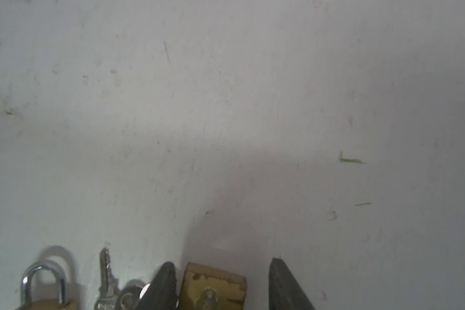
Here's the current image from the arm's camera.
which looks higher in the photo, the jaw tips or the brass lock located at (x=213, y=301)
In the photo, the jaw tips appear higher than the brass lock located at (x=213, y=301).
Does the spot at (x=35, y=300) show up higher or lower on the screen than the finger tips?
The spot at (x=35, y=300) is lower in the camera image.
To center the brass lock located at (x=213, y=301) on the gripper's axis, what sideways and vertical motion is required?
The in-plane displacement between the gripper axis and the brass lock located at (x=213, y=301) amounts to 0.1 centimetres left and 0.5 centimetres down.
